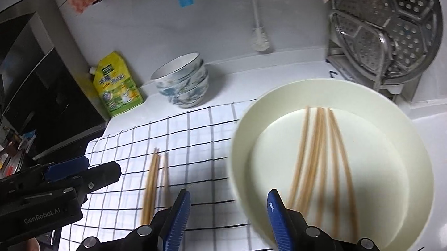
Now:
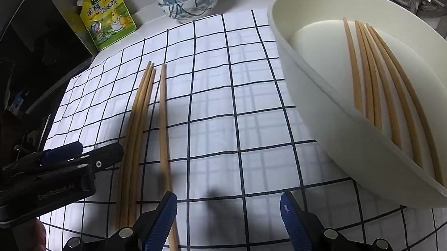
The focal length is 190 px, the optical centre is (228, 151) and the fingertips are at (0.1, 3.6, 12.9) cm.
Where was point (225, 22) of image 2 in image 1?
[212, 115]
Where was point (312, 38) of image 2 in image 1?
[273, 138]
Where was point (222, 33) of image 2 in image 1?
[209, 126]
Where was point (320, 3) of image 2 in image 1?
[284, 101]
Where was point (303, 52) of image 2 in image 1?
[260, 159]
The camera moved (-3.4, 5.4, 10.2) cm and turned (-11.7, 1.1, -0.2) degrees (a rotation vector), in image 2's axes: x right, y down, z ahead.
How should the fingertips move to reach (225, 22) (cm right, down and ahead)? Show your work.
In image 1: (212, 115)
Lens distortion: too large to triangulate
Depth by eye ≈ 24.0 cm
Right of the camera ≈ -0.4 cm
Down from the camera ≈ -19.7 cm
From the fingertips = (right, down, depth) - fingertips = (-0.4, -19.7, 24.0) - (0.1, 3.6, 12.9) = (-0.5, -23.3, 11.1) cm
Between the fingers? no
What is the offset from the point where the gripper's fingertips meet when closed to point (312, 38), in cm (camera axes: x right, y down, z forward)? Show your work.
In image 1: (273, 138)
Lens distortion: too large to triangulate
Depth by eye ≈ 17.7 cm
Right of the camera ≈ 9.8 cm
Down from the camera ≈ -13.3 cm
From the fingertips = (right, down, depth) - fingertips = (9.8, -13.3, 17.7) - (0.1, 3.6, 12.9) = (9.7, -16.9, 4.8) cm
Between the fingers? no
